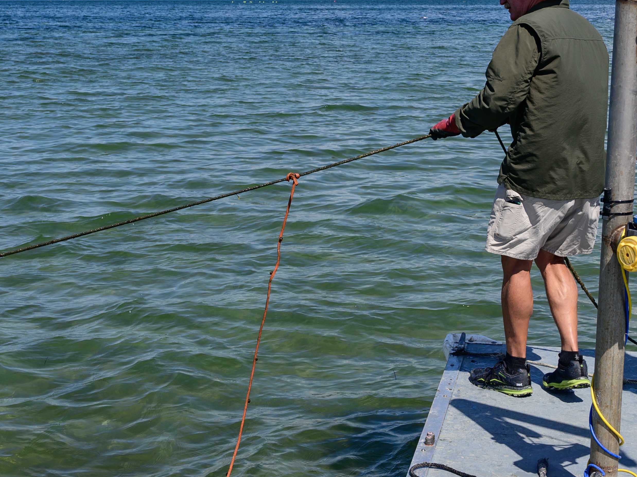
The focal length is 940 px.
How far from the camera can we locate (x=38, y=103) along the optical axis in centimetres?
2155

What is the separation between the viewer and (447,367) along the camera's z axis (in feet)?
16.9

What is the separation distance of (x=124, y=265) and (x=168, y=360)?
236cm

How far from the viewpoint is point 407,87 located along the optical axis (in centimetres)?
2516

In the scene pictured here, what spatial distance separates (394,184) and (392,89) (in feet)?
42.1

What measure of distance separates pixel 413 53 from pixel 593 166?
36208 mm

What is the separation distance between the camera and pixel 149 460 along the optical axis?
5.87m

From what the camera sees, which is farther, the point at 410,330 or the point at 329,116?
the point at 329,116

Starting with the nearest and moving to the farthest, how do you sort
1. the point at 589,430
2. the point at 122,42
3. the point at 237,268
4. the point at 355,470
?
1. the point at 589,430
2. the point at 355,470
3. the point at 237,268
4. the point at 122,42

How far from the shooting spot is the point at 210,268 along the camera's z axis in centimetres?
903

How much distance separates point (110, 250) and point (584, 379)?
6.07 metres

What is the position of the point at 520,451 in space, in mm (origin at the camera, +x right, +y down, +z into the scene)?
(897, 937, 4191)

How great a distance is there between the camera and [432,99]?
22349 mm

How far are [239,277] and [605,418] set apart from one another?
18.1 ft

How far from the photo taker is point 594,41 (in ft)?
14.7

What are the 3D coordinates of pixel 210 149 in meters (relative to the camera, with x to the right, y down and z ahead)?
(-1.70, -1.43, 15.03)

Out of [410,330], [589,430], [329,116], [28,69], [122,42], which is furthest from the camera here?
[122,42]

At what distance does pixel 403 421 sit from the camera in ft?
20.1

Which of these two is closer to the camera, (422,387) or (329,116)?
(422,387)

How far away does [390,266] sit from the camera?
8.94 meters

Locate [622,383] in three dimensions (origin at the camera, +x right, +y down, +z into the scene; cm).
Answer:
(122, 58, 376)

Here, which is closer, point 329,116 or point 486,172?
point 486,172

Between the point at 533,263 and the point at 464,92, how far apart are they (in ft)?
62.8
